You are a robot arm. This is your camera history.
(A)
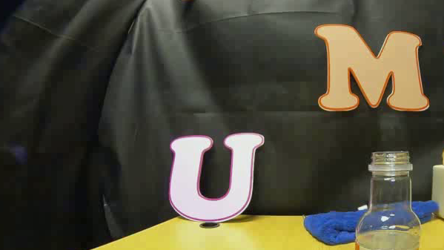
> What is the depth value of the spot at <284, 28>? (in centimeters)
around 70.6 cm
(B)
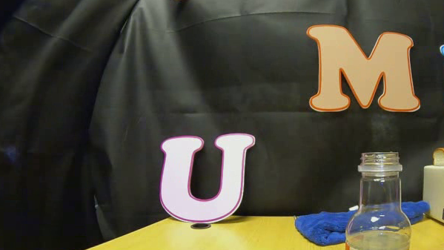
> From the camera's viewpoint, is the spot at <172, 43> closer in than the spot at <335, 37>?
no
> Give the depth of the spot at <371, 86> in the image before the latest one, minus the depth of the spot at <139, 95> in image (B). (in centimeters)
-20.3 cm
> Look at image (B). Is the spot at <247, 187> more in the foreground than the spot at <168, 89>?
yes
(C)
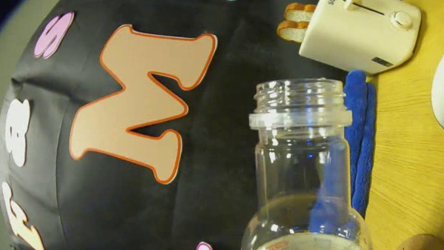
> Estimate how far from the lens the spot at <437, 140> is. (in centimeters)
around 17.0 cm
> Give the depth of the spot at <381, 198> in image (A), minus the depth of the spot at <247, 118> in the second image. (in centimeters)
-54.8 cm
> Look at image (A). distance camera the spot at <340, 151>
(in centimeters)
around 58.9 cm
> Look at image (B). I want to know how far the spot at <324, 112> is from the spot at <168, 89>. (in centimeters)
around 50.5 cm
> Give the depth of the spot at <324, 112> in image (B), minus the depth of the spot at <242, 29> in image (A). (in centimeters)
-13.6 cm
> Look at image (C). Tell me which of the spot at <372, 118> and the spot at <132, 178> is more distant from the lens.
the spot at <132, 178>
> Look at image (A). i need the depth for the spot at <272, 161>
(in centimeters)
around 65.6 cm
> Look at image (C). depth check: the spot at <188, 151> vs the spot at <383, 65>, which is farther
the spot at <188, 151>
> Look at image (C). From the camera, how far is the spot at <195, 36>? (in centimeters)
around 52.7 cm
